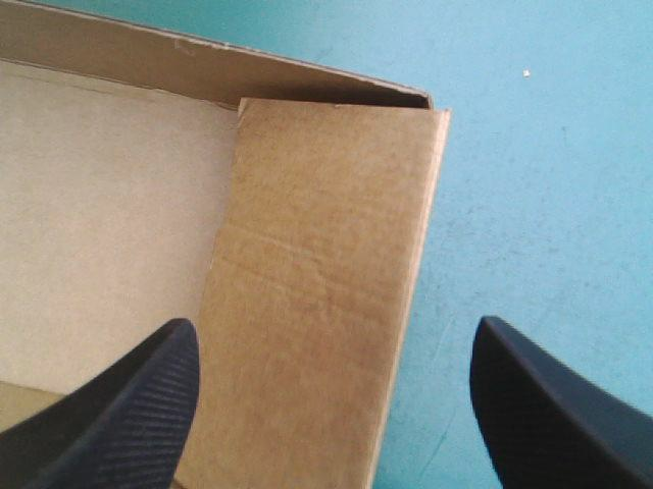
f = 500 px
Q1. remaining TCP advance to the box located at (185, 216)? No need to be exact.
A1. The box located at (185, 216): 16 cm.

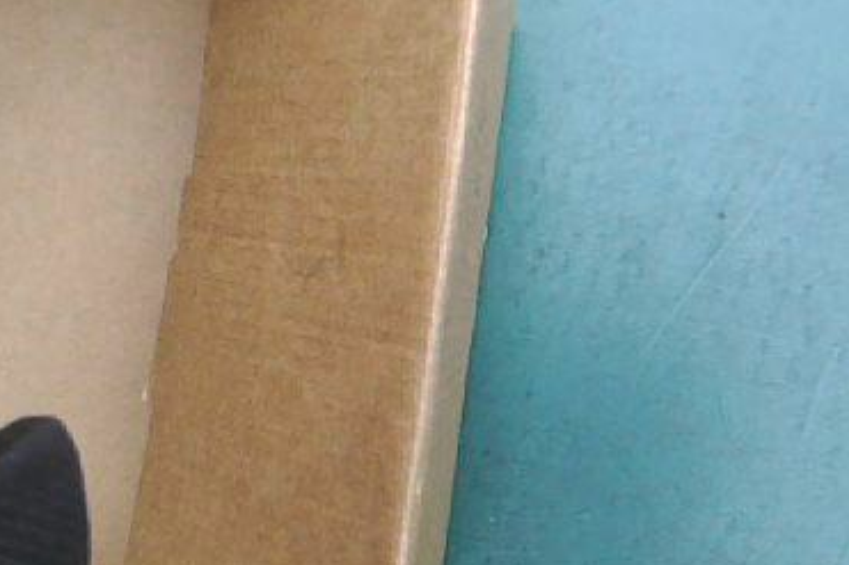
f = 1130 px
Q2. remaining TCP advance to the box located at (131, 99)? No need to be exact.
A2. The box located at (131, 99): 22 cm.

